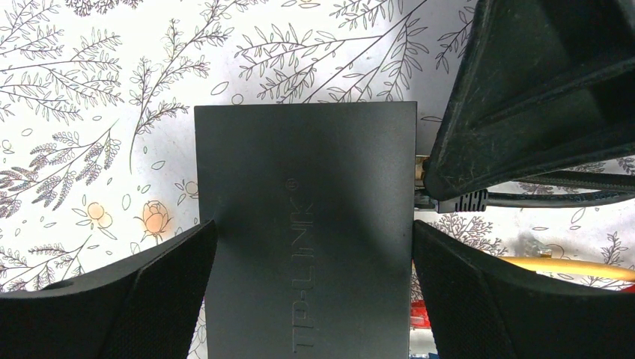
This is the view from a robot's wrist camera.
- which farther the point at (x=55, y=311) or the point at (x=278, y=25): The point at (x=278, y=25).
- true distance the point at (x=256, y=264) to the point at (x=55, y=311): 3.9 in.
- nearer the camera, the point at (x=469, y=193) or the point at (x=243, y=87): The point at (x=469, y=193).
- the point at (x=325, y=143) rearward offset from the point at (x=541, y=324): 3.1 in.
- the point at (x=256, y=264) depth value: 6.0 in.
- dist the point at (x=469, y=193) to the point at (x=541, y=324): 3.0 in.
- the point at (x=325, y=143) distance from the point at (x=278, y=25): 2.7 in.
